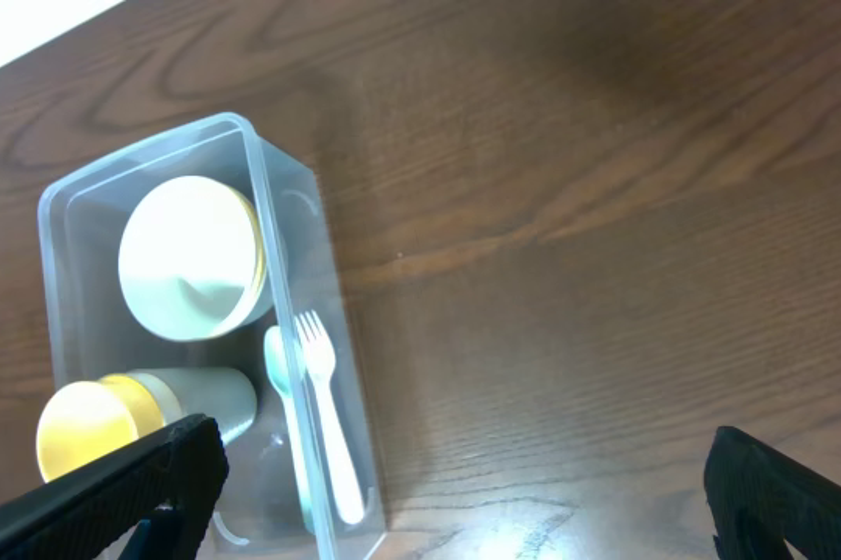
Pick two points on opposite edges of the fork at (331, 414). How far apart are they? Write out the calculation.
Physical size: about 16.4 cm
Edge pixels: (309, 311), (356, 524)
Apparent size = sqrt((356 - 309)^2 + (524 - 311)^2) = 218 px
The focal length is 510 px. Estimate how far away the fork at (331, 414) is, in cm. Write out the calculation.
Depth = focal length * physical size / apparent size = 510 * 16.4 / 218 = 38.4 cm
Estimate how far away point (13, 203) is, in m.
0.500
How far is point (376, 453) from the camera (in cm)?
37.8
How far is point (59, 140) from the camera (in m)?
0.488
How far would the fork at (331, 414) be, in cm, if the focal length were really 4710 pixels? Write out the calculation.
Depth = focal length * physical size / apparent size = 4710 * 16.4 / 218 = 354.3 cm
